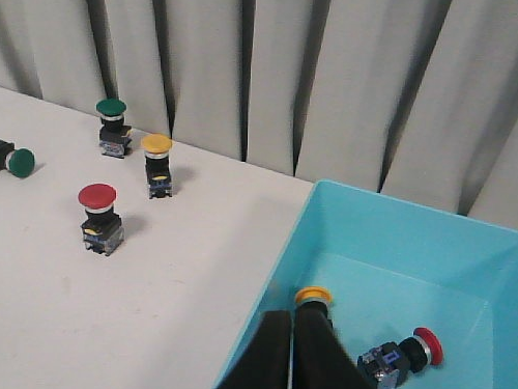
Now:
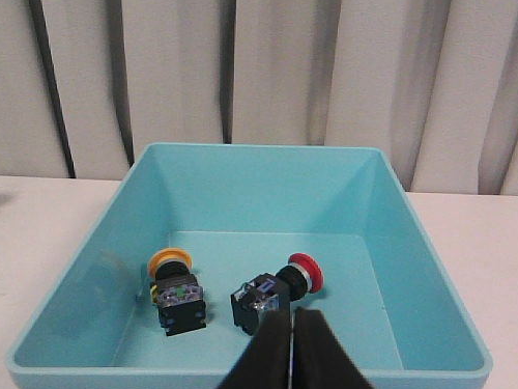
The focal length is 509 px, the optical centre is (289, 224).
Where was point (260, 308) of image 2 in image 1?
[381, 379]
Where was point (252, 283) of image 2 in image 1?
[379, 350]
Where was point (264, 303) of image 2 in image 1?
[386, 375]
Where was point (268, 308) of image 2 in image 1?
[388, 380]
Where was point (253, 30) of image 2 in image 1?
[444, 83]
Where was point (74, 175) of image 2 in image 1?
[245, 159]
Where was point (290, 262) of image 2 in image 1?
[415, 335]
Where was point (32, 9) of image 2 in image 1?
[246, 17]
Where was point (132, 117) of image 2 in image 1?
[307, 128]
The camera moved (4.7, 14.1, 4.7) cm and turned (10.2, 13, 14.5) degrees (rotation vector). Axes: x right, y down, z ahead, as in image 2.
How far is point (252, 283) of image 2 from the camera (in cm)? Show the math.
In image 1: (379, 350)
Lens distortion: small
Corrected for the turn = (379, 350) rotated by (-10.2, -13, -14.5) degrees = (307, 434)
Parallax in y = 434 - 283 = 151 px
Pixels from centre = 434 - 224 = 210 px
Depth = (focal length · move down - pixels from centre · move ahead) / parallax = (509 · 14.1 - 210 · 4.7) / 151 = (7176.9 - 987) / 151 = 6189.9 / 151 = 41.0 cm
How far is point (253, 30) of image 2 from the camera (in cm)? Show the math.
In image 1: (444, 83)
Lens distortion: small
Corrected for the turn = (444, 83) rotated by (-10.2, -13, -14.5) degrees = (296, 162)
Parallax in y = 162 - 30 = 132 px
Pixels from centre = 162 - 224 = -62 px
Depth = (focal length · move down - pixels from centre · move ahead) / parallax = (509 · 14.1 - (-62) · 4.7) / 132 = (7176.9 - (-291.4)) / 132 = 7468.3 / 132 = 56.6 cm
